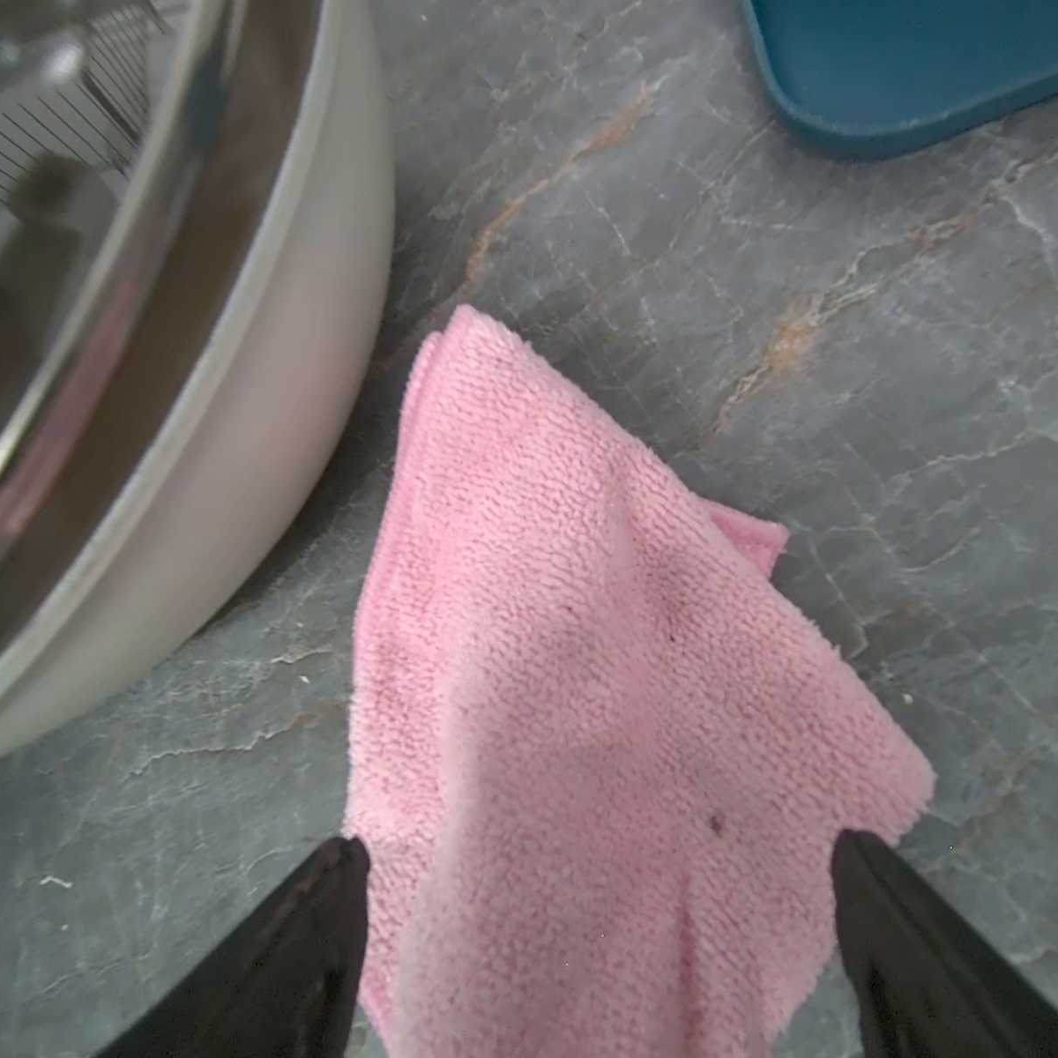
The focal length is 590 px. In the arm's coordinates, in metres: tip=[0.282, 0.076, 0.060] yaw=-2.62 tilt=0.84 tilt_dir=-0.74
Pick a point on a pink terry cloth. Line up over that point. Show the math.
Pink terry cloth: pixel (621, 740)
Where the gripper would land: (654, 835)
Gap right in the image ≈ -0.006 m
Gap up in the image ≈ 0.017 m
Image right, in the arm's axes = (cos(yaw), sin(yaw)) = (cos(-2.62), sin(-2.62)) = (-0.867, -0.498)
Image up, in the arm's axes = (-sin(yaw), cos(yaw)) = (0.498, -0.867)
Move = gap right × image right + gap up × image up = -0.006 × (-0.867, -0.498) + 0.017 × (0.498, -0.867) = (0.014, -0.012) m
New position = tip + move = (0.282, 0.076) + (0.014, -0.012) = (0.296, 0.064) m
Distance to move = √(0.014² + (-0.012)²) = 0.018 m
Lined up before moving (within 0.02 m)? 0.018 < 0.02, so yes
